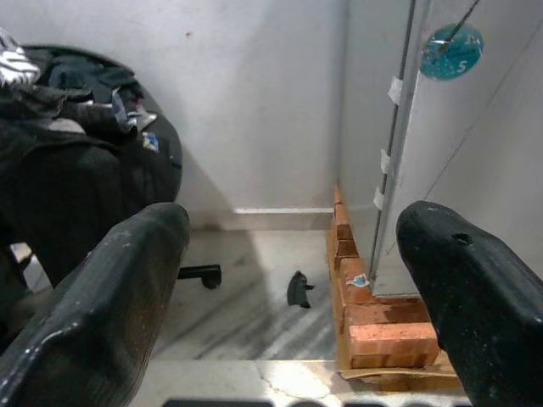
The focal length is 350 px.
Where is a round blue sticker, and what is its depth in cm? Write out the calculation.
Pixel: (450, 57)
Edges: (425, 46), (479, 58)
Apparent size = √((479 − 425)² + (58 − 46)²) = 55 px
Physical size ≈ 7.2 cm
Depth = focal length × physical size / apparent size = 350 × 7.2 / 55 = 45.8 cm
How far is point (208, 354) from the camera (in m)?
0.883
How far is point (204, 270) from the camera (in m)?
1.003
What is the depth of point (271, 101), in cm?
96.2
